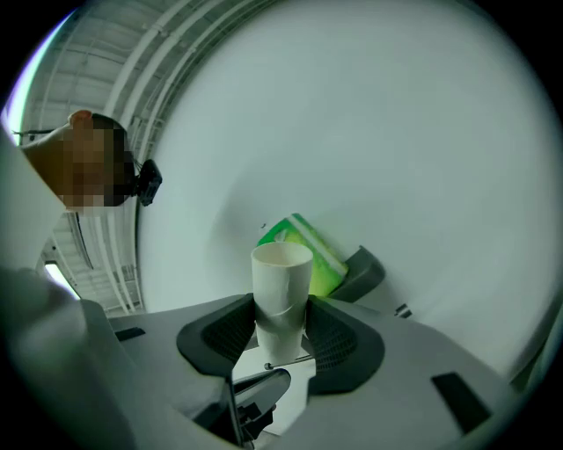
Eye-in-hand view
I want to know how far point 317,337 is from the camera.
8.1 cm
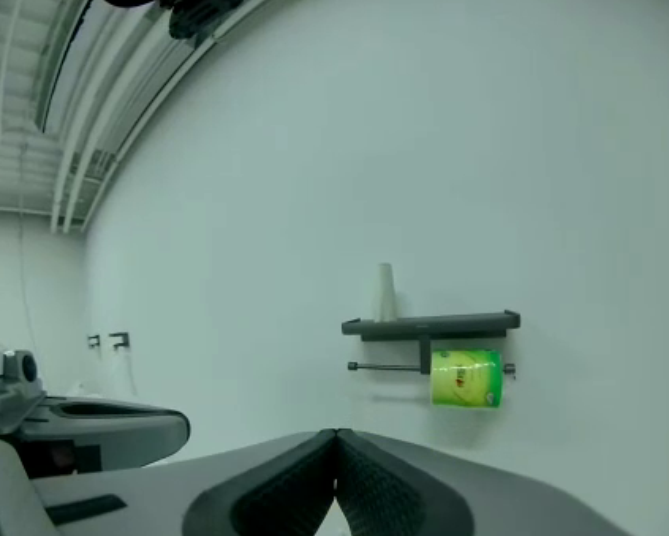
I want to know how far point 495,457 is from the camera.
31.3 cm
